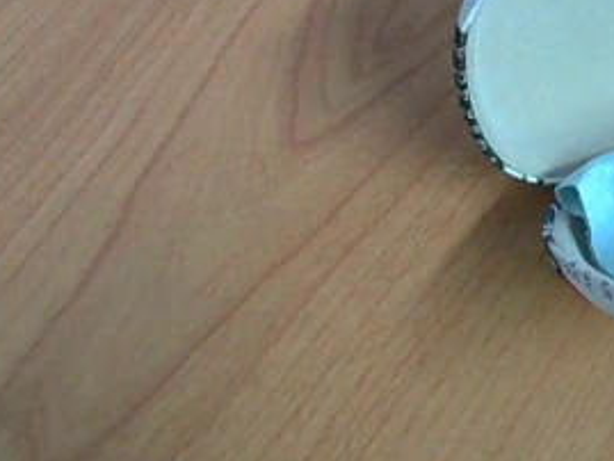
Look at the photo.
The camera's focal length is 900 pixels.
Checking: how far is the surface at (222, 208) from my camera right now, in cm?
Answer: Approximately 20.4cm.
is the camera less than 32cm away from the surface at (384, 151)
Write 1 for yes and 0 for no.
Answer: 1
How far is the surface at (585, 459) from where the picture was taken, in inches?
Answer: I'd estimate 7.4in.
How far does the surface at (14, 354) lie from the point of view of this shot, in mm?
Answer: Depth: 187mm.
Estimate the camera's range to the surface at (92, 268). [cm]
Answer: Maybe 19.6cm.
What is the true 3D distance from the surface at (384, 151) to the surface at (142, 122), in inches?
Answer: 2.3in
